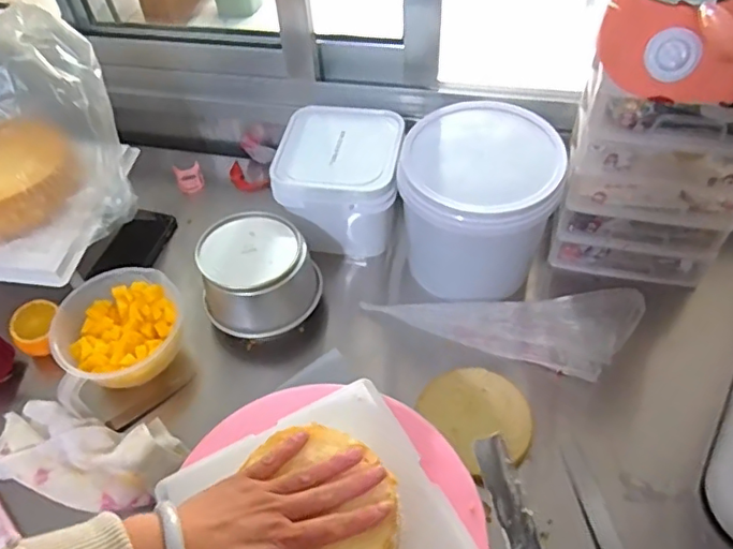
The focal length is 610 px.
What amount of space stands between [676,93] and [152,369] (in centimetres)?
63.4

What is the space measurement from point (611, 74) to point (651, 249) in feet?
0.932

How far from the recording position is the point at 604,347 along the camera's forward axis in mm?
735

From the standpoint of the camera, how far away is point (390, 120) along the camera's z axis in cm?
85.7

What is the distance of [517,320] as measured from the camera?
0.774 metres

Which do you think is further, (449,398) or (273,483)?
(449,398)

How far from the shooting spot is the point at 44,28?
0.731m

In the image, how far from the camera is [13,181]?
0.760 meters

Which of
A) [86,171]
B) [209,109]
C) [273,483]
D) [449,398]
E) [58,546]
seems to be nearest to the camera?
[58,546]

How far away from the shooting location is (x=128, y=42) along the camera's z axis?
0.874 m

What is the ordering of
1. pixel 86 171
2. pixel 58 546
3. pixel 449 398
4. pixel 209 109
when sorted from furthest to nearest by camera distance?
pixel 209 109
pixel 86 171
pixel 449 398
pixel 58 546

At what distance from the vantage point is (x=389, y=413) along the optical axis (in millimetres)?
591

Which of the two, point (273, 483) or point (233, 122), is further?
point (233, 122)

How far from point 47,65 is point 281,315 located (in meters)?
0.408

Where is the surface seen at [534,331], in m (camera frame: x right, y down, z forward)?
(0.205, 0.070, 0.758)

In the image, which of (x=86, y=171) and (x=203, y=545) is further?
(x=86, y=171)

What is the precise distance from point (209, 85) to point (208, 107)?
5.7cm

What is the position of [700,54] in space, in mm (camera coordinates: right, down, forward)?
(305, -202, 576)

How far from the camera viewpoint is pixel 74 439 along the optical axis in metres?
0.710

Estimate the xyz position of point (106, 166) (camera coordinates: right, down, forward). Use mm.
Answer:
(-351, -146, 814)

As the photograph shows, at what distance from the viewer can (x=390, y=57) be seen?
900mm

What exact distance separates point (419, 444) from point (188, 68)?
0.666m

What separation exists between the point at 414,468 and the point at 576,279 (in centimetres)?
45.2
